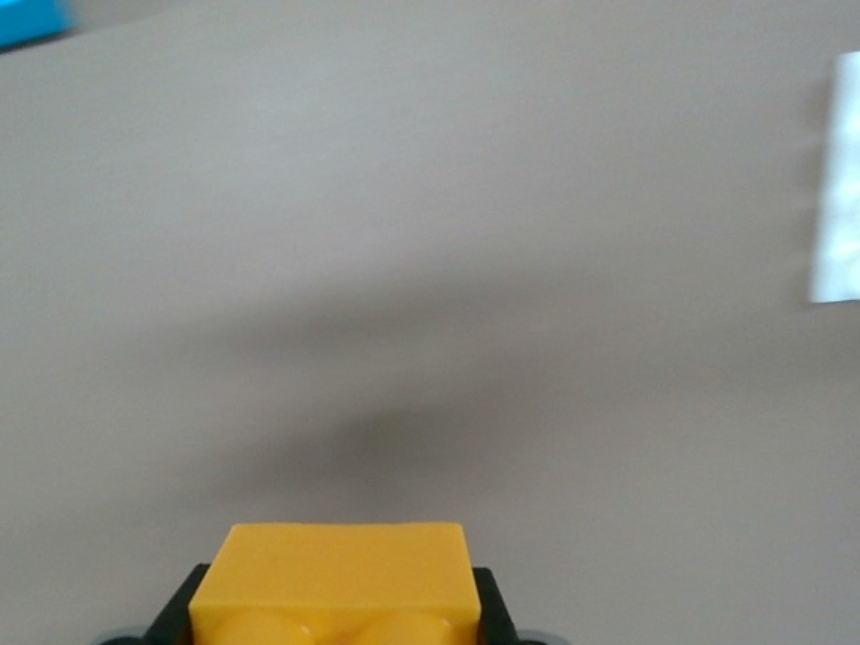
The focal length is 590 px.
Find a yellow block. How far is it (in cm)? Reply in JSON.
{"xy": [326, 624], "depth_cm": 12.4}
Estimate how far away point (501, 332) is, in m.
0.323
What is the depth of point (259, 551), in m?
0.146
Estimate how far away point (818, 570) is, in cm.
37.7
